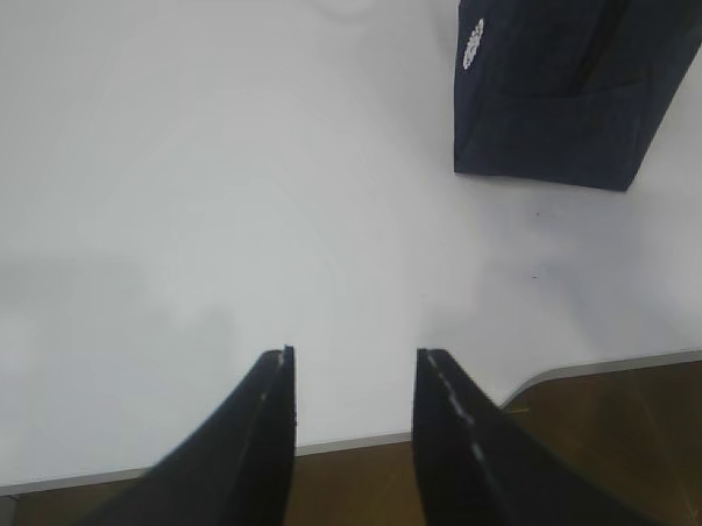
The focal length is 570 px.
1. How long would a straight line from pixel (668, 42) to pixel (177, 305) be, in cm? Digits only.
33.1
2. Say which is more distant from the camera: pixel (240, 303) or pixel (668, 42).
pixel (240, 303)
3. How far is pixel (188, 127) away from pixel (240, 303), in cm? Digits only.
18.4
